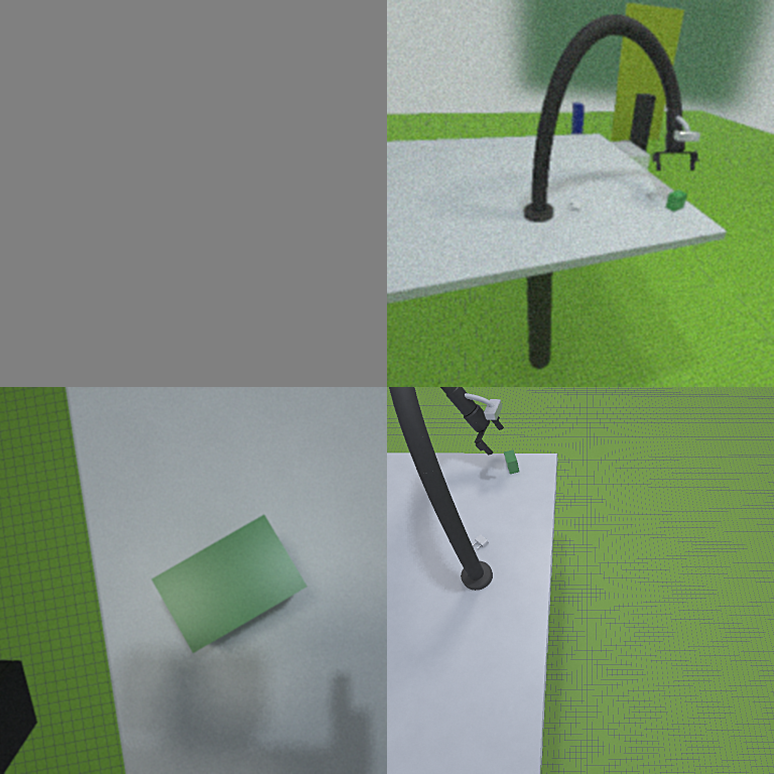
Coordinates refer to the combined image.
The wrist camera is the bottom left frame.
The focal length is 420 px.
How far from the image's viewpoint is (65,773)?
952 mm

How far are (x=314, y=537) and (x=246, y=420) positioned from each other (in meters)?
0.076

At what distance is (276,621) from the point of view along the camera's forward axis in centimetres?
21.8

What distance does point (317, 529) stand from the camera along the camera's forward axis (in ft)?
0.719

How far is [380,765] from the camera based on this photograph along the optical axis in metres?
0.204

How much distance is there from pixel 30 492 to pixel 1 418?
19.1 cm

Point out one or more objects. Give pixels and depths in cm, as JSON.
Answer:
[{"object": "block", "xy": [228, 583], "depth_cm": 17.0}]

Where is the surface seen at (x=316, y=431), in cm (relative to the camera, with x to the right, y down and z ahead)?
(6.8, -8.3, 22.4)

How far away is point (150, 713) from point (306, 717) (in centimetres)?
8.3

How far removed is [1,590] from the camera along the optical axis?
100.9 cm

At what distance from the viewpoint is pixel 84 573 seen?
3.232 ft

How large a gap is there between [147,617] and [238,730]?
0.252 ft

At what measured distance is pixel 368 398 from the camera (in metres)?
0.221

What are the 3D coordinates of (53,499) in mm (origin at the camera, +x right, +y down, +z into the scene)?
(-317, -187, 1011)

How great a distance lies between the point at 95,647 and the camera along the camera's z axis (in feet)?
3.170
